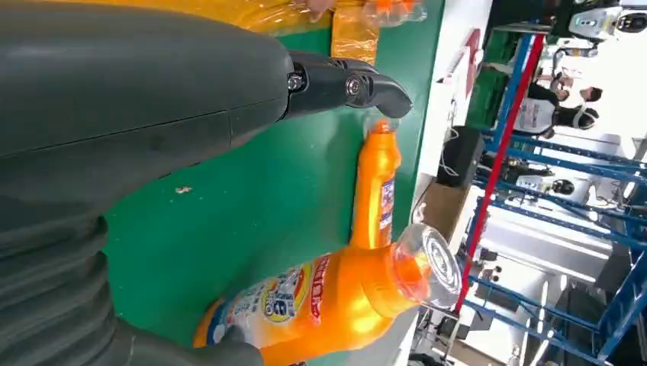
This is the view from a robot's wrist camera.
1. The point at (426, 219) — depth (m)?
1.099 metres
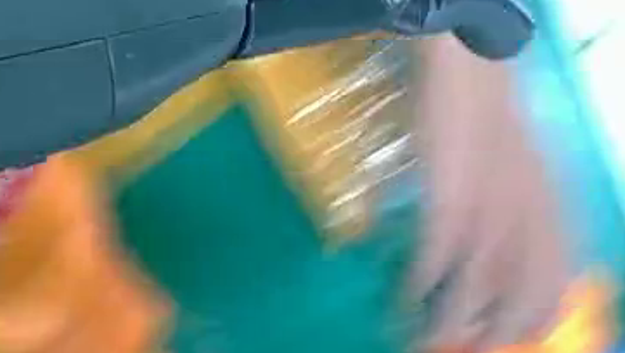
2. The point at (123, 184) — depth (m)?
0.314 metres
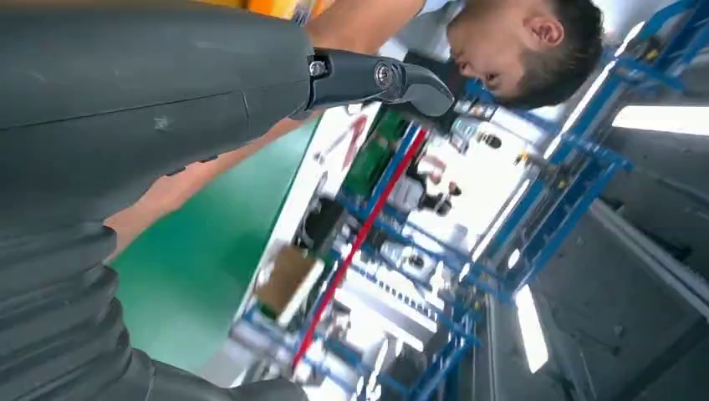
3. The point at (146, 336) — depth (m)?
0.666 metres
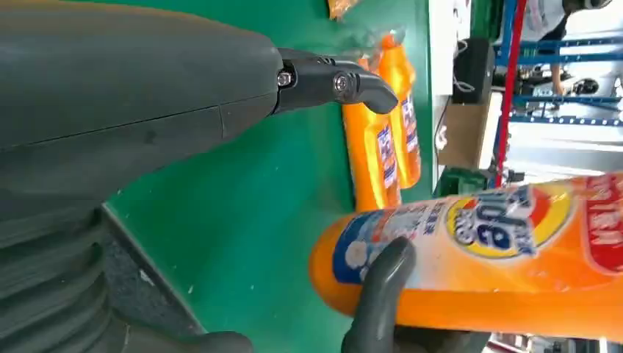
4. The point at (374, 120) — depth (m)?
0.460 metres
